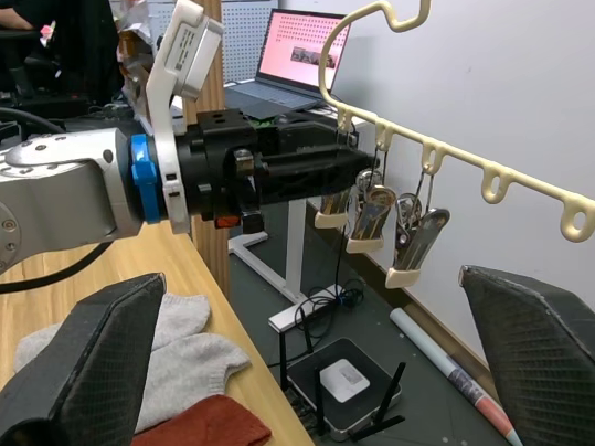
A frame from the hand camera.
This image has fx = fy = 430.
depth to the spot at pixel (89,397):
6.3 cm
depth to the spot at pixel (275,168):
24.2 cm
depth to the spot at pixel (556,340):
7.4 cm
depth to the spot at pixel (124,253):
53.5 cm
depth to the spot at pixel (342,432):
99.5 cm
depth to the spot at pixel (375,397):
107.5 cm
